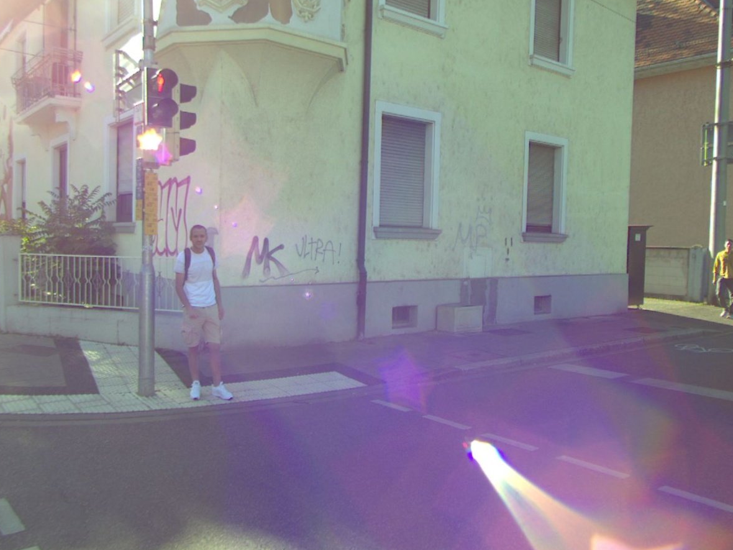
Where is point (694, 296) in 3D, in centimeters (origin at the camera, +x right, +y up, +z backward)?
(887, -53, -1858)

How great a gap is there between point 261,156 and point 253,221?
85cm

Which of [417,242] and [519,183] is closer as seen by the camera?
[417,242]

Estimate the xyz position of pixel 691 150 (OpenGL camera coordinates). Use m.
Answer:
(10.40, 3.93, -21.83)

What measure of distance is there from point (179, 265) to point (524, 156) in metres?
8.30

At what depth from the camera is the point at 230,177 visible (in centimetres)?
794

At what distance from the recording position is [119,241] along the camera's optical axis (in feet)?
34.2

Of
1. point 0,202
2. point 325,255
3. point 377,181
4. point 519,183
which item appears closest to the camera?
point 325,255

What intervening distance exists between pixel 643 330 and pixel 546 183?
333cm

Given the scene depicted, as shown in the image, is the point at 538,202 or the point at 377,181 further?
the point at 538,202

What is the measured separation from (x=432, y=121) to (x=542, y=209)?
3.74 metres

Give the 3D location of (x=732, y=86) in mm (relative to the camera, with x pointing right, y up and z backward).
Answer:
(9518, 4821, -17830)

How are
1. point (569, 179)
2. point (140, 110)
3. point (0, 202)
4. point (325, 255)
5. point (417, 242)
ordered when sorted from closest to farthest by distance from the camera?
point (140, 110) → point (325, 255) → point (417, 242) → point (569, 179) → point (0, 202)

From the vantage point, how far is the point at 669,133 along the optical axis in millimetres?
22265

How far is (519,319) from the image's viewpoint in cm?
1233

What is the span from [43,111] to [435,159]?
851 cm

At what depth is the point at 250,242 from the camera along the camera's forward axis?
8.17m

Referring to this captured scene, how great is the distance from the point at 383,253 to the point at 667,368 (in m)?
4.09

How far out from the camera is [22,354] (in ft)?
23.4

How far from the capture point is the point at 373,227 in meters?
9.73

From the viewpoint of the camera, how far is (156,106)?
220 inches

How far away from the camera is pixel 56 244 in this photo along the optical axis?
9.81 m
